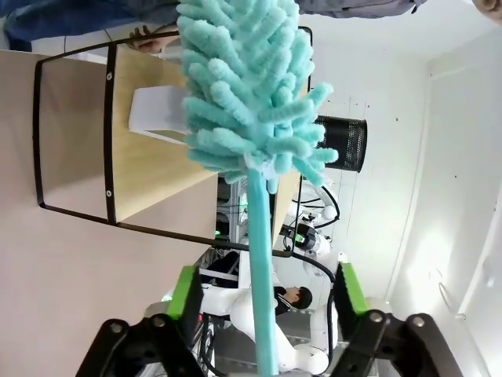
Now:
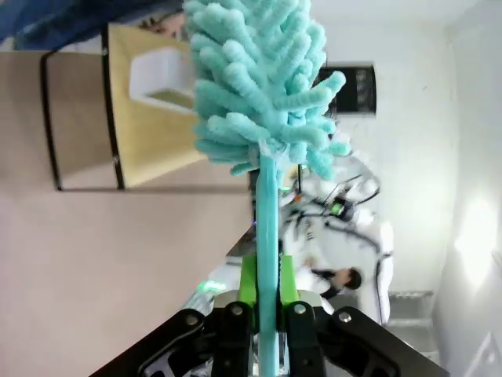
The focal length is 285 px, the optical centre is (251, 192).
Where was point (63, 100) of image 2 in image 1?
[53, 110]
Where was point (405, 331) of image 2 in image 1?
hidden
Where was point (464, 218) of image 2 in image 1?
[418, 249]
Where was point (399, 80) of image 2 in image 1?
[371, 109]
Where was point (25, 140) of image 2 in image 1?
[11, 151]
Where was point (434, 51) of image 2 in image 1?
[410, 86]
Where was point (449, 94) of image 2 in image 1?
[418, 129]
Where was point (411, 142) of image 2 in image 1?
[374, 170]
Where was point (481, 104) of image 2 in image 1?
[449, 142]
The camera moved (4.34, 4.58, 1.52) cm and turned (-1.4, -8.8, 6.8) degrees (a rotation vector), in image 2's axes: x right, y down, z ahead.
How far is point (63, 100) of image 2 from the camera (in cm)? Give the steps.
Same point in image 1: (53, 110)
Lens distortion: too large to triangulate
Estimated depth ≈ 36.3 cm
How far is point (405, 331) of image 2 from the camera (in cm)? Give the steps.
Same point in image 1: hidden, so can't triangulate
Estimated depth ≈ 316.8 cm
